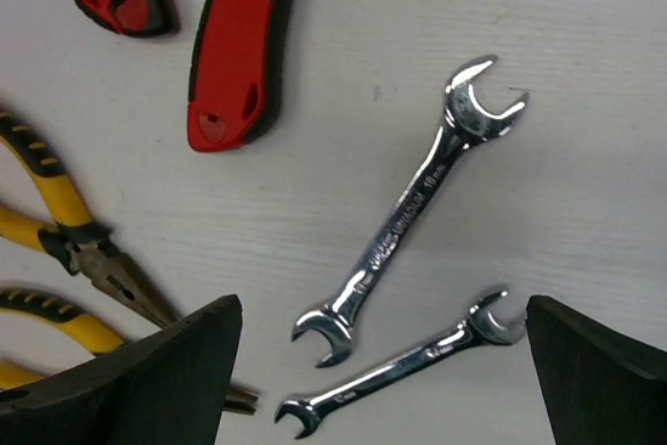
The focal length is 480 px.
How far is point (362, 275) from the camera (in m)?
0.236
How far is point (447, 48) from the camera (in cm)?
20.8
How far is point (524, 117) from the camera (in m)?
0.210
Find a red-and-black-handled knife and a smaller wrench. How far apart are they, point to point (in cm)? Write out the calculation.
Red-and-black-handled knife: pixel (233, 106), depth ~ 20.5 cm
Smaller wrench: pixel (480, 327), depth ~ 23.5 cm
Gap in the image plane ~ 15.0 cm
Depth gap = 23.5 - 20.5 = 3.0 cm
Distance = sqrt(gap in the image plane**2 + depth gap**2) = sqrt(15.0**2 + 3.0**2) = 15.3 cm
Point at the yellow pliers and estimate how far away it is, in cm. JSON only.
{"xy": [74, 240], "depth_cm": 24.0}
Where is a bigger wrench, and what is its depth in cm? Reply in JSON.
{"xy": [469, 124], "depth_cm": 21.2}
